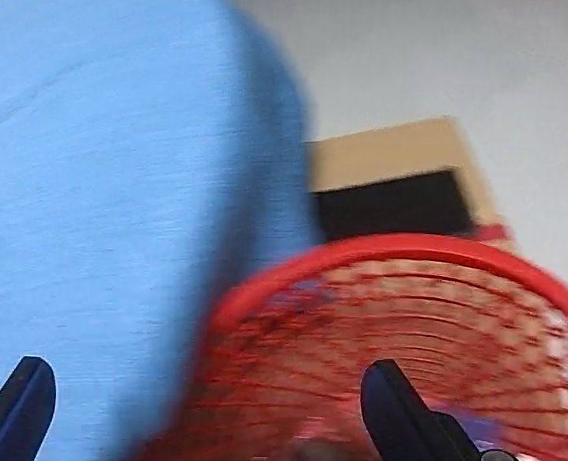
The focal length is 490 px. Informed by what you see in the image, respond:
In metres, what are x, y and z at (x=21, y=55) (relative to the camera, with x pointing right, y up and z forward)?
(-0.239, 0.166, 0.384)

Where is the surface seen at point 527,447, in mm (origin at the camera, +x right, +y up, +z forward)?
(134, -113, 218)

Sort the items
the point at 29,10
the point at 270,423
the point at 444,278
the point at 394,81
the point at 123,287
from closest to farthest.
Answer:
the point at 123,287, the point at 444,278, the point at 270,423, the point at 29,10, the point at 394,81

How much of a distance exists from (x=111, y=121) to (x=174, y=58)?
65 mm

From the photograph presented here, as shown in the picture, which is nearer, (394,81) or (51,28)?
(51,28)

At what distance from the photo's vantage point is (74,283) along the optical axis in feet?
0.656

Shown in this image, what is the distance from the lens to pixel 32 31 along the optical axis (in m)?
0.421

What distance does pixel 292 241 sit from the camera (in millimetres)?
278

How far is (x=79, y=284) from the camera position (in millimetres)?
199

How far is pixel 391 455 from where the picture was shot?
93 millimetres

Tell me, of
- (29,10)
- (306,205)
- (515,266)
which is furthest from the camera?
(29,10)

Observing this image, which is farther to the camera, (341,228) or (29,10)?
(29,10)

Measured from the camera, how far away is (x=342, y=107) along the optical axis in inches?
46.13

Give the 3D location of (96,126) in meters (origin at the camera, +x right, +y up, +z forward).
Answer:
(-0.111, 0.063, 0.271)

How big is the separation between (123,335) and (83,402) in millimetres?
31

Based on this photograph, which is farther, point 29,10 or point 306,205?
point 29,10

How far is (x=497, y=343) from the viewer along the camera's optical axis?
0.797ft

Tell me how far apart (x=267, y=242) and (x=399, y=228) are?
16.3cm

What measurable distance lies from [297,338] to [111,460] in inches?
4.97

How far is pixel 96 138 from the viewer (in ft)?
0.863

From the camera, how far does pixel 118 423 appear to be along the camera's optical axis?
0.162 metres

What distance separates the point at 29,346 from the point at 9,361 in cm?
1.2
